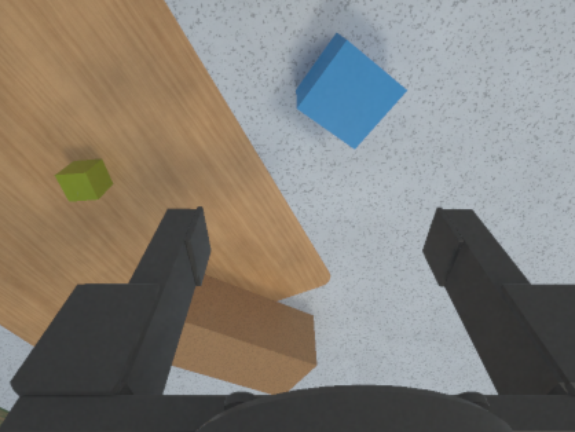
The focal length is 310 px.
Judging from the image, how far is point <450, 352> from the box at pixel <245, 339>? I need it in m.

0.301m.

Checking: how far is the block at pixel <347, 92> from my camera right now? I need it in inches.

7.5in.

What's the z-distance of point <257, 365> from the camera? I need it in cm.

35.1cm.

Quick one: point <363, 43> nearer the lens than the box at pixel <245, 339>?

Yes.

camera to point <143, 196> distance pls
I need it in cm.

29.9cm.

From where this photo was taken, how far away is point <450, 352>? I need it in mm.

448mm.

